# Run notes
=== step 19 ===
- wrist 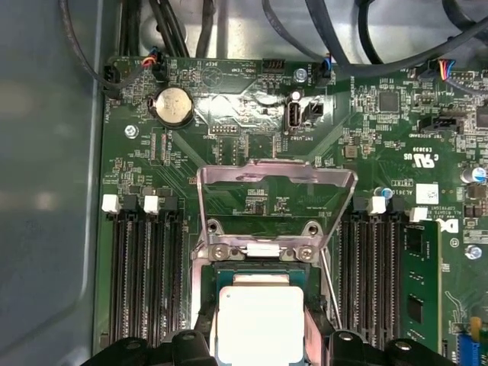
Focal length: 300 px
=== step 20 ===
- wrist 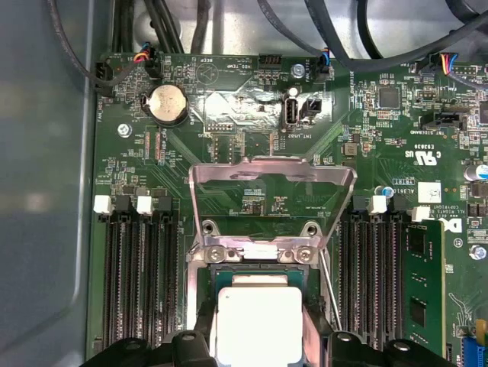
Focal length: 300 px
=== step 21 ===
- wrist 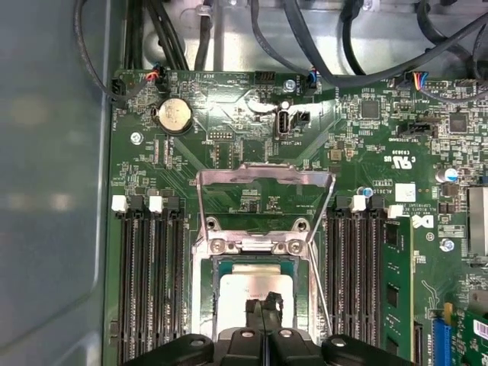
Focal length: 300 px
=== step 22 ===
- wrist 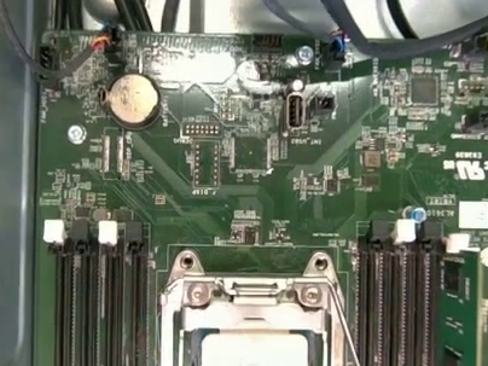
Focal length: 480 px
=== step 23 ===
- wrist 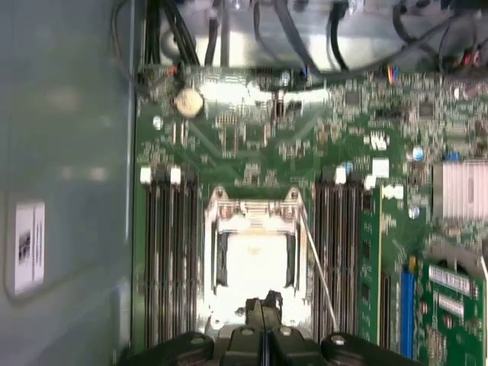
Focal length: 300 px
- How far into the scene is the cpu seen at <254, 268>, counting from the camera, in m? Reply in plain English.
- From the viewpoint of this photo, the cpu seen at <254, 268> is 0.219 m away.
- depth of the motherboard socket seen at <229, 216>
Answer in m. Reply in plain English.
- In this image, the depth of the motherboard socket seen at <229, 216> is roughly 0.220 m.
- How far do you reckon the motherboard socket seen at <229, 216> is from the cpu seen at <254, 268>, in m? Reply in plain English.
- The estimated distance from the cpu seen at <254, 268> to the motherboard socket seen at <229, 216> is 0.041 m.
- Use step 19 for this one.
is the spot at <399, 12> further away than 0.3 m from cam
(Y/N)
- N
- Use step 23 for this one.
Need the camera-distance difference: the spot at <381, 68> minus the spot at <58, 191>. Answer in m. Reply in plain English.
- Taking the spot at <58, 191> as the reference, the spot at <381, 68> is farther away by 0.095 m.
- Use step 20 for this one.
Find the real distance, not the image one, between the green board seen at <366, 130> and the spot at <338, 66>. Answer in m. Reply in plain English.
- The Euclidean distance from the green board seen at <366, 130> to the spot at <338, 66> measures 0.039 m.
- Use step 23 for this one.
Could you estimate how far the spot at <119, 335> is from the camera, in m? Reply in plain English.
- Relative to the camera, the spot at <119, 335> sits at a depth of 0.210 m.
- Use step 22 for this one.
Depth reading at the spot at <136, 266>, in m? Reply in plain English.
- The spot at <136, 266> lies at roughly 0.193 m from the camera.
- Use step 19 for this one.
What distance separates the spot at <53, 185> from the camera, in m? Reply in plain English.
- The z-distance from the camera to the spot at <53, 185> is 0.129 m.
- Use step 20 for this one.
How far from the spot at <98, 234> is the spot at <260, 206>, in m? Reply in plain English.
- A string stretched from the spot at <260, 206> to the spot at <98, 234> would measure 0.087 m.
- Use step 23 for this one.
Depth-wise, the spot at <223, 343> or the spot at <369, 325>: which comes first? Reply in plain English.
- In the comparison between the spot at <223, 343> and the spot at <369, 325>, the closer to the camera is the spot at <223, 343>.
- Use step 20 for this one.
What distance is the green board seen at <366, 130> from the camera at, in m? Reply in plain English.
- The green board seen at <366, 130> lies at roughly 0.168 m from the camera.
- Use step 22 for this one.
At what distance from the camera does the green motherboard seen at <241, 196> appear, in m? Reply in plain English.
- The distance between the lens and the green motherboard seen at <241, 196> is 0.202 m.
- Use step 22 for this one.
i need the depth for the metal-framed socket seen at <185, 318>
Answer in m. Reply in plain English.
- The camera is separated from the metal-framed socket seen at <185, 318> by 0.190 m.
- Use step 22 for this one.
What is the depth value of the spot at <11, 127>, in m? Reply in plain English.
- From the lens, the spot at <11, 127> is about 0.179 m away.
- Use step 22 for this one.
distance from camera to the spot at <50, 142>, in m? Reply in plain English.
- Looking through the camera, the spot at <50, 142> is about 0.198 m away.
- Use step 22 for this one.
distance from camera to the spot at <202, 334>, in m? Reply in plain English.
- Relative to the camera, the spot at <202, 334> sits at a depth of 0.192 m.
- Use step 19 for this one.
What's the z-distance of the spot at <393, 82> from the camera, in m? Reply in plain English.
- The spot at <393, 82> has a depth from the camera of 0.176 m.
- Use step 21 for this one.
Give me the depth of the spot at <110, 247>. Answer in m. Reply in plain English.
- The spot at <110, 247> lies at roughly 0.180 m from the camera.
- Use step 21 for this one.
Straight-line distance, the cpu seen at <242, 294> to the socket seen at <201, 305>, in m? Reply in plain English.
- distance from the cpu seen at <242, 294> to the socket seen at <201, 305> is roughly 0.026 m
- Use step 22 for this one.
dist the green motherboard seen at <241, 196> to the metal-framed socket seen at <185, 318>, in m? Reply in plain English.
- In the real scene, the green motherboard seen at <241, 196> and the metal-framed socket seen at <185, 318> are separated by 0.055 m, point to point.
